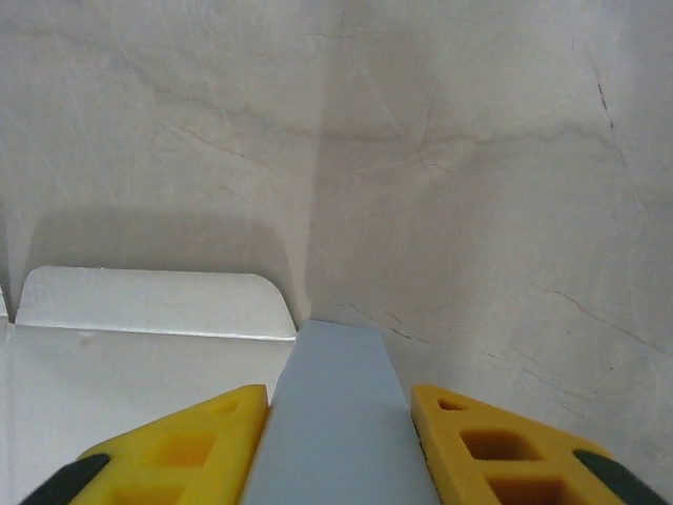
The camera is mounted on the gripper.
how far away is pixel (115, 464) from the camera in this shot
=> It's 6.2 cm away.
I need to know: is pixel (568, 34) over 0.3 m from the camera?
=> no
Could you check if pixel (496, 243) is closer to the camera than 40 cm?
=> yes
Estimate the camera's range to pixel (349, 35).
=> Somewhere near 15.7 cm.
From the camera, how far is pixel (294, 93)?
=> It's roughly 16.1 cm from the lens.
